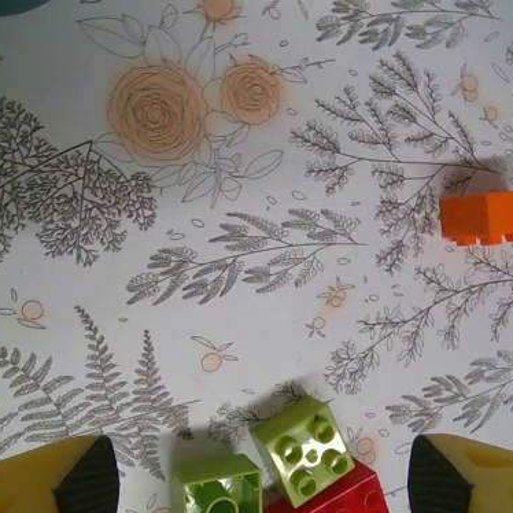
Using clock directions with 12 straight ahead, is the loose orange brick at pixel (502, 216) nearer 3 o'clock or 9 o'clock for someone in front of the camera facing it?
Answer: 9 o'clock
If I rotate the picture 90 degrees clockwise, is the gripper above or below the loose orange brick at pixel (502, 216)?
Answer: above
